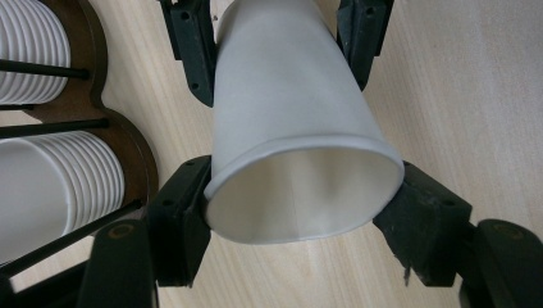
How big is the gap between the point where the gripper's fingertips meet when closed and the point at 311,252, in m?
0.098

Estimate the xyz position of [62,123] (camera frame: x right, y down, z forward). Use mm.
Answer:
(-128, -19, 169)

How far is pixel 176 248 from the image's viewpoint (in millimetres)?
64

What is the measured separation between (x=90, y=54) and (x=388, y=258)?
0.243 m

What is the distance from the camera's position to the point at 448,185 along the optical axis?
0.156m

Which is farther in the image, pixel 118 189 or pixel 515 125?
pixel 118 189

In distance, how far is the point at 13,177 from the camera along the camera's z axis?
14.5cm

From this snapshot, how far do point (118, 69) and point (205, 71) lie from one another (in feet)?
0.445

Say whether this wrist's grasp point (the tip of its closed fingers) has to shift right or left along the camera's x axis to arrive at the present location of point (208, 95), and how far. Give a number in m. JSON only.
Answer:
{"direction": "left", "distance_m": 0.035}

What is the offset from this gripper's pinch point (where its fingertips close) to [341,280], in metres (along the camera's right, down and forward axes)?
(0.037, 0.078, 0.074)

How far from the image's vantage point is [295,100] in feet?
0.206

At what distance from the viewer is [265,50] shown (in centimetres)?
7.3

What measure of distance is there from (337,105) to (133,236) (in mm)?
54

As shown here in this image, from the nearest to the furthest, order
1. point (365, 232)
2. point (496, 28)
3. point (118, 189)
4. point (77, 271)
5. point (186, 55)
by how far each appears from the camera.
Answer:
1. point (77, 271)
2. point (186, 55)
3. point (496, 28)
4. point (365, 232)
5. point (118, 189)

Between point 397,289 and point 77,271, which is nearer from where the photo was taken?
point 77,271

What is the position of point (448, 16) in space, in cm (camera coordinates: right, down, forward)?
(9.0, -7.0, 14.0)

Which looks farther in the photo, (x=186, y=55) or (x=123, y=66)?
(x=123, y=66)

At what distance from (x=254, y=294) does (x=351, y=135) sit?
0.614 feet

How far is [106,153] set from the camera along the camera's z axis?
0.646 feet

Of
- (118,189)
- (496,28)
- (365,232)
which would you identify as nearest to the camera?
(496,28)

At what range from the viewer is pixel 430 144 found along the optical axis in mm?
155

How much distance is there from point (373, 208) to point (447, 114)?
9.9 centimetres

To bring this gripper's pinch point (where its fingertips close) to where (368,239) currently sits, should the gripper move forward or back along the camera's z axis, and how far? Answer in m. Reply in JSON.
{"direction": "forward", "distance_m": 0.063}

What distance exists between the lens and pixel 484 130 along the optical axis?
14.6cm

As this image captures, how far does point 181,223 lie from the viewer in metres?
0.063

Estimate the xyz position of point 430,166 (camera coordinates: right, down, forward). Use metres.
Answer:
(0.090, 0.007, 0.157)

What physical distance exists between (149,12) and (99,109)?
0.254ft
